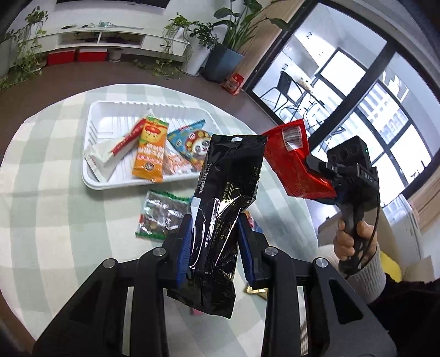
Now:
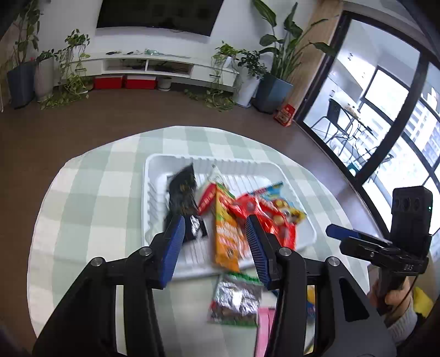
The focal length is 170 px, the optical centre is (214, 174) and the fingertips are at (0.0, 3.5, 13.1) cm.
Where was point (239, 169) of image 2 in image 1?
[170, 113]
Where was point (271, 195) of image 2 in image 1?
[193, 129]
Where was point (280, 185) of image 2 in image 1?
[203, 122]
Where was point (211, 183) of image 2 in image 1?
[142, 119]
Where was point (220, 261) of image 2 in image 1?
[137, 174]
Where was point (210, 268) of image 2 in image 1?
[130, 180]
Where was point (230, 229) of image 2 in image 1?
[153, 148]
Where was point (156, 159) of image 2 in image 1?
[98, 105]
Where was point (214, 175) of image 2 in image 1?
[147, 114]
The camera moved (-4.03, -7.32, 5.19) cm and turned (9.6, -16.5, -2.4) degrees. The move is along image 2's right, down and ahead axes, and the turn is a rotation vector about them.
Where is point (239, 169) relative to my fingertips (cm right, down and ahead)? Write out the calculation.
In image 1: (170, 113)
Lens distortion: too large to triangulate
Estimated depth ≈ 36.7 cm
Right of the camera = (x − centre x) × depth ÷ focal length = (239 − 214) × 36.7 ÷ 170 = 5.4 cm
Down from the camera = (y − centre y) × depth ÷ focal length = (169 − 174) × 36.7 ÷ 170 = -1.1 cm
From the fingertips = (right, down, depth) − fingertips = (5.4, -1.1, 36.7) − (0.0, 3.5, 13.1) = (5.4, -4.6, 23.6) cm
Between the fingers? no
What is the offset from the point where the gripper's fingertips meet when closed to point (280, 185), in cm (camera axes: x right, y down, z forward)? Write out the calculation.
In image 1: (203, 122)
Lens distortion: too large to triangulate
Estimated depth ≈ 30.7 cm
Right of the camera ≈ 12.7 cm
Down from the camera ≈ 2.1 cm
From the fingertips = (right, down, depth) − fingertips = (12.7, 2.1, 30.7) − (0.0, 3.5, 13.1) = (12.7, -1.4, 17.6) cm
Between the fingers? no
